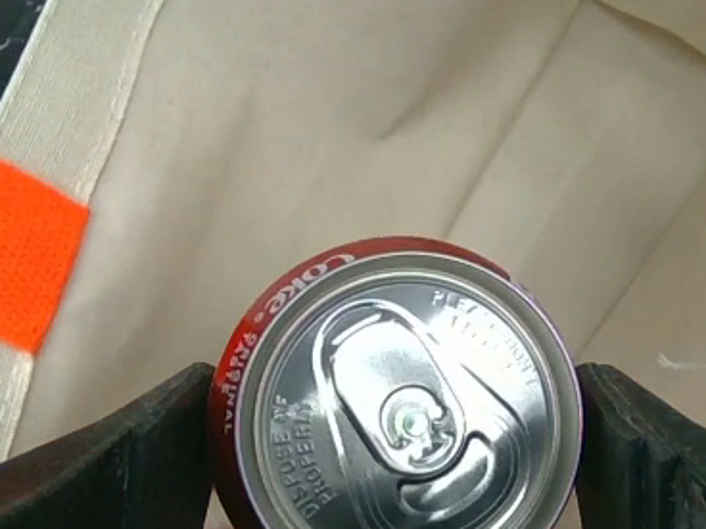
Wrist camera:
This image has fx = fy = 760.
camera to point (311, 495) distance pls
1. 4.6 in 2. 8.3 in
1.
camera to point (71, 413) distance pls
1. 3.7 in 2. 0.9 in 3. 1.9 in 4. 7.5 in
4.
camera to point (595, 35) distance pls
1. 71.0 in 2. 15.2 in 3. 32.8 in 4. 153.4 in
2.
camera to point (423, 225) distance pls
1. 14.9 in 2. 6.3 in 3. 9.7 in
1.
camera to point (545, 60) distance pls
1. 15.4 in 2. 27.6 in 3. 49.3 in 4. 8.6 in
1.
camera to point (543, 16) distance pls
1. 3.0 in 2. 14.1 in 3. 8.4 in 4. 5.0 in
2.
